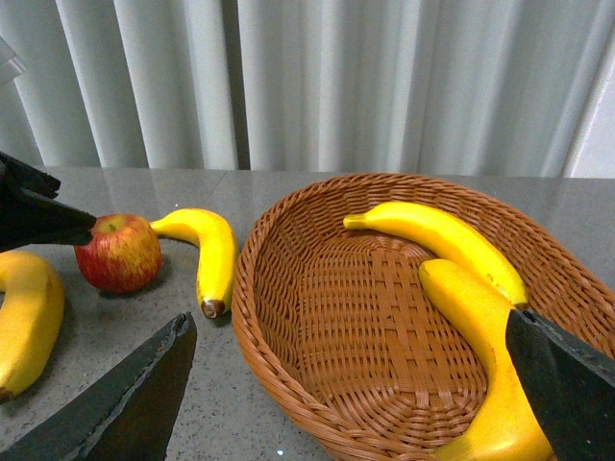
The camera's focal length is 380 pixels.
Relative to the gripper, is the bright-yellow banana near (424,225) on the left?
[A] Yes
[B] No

[B]

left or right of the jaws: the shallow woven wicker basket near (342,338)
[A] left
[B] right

[B]

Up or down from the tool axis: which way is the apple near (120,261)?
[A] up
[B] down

[B]

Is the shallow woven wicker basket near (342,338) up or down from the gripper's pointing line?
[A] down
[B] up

[A]

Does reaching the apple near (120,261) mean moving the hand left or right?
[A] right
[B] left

[B]

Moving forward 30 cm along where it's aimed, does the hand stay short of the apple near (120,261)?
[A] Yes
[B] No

[B]

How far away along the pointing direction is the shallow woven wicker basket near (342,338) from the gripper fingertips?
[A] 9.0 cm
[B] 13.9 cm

[B]

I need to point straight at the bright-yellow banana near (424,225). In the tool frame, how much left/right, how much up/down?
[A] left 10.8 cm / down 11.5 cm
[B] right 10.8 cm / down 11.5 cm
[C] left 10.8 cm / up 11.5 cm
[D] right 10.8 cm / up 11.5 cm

[B]

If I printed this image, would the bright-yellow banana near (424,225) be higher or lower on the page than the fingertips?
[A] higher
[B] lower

[A]

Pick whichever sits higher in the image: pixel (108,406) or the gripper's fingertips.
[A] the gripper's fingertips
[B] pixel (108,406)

[A]

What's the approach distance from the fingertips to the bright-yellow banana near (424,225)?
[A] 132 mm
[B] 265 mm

[B]

